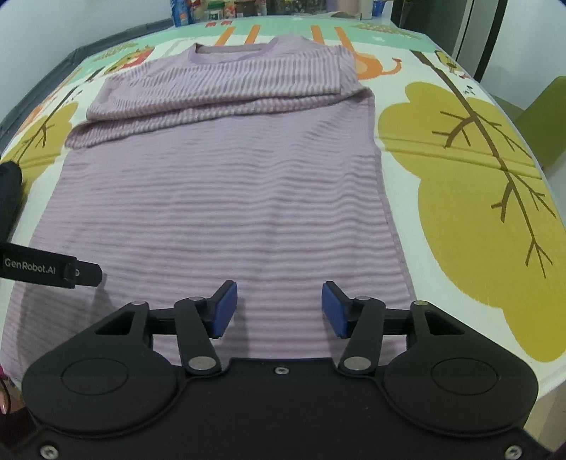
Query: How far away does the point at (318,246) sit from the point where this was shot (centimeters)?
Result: 19.8 cm
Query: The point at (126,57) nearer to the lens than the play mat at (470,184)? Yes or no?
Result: no
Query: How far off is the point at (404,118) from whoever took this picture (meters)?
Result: 0.300 m
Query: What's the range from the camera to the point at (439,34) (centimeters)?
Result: 154.8 cm
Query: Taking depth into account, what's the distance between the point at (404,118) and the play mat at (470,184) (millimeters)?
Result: 122 mm
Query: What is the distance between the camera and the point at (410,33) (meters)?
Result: 0.567 m
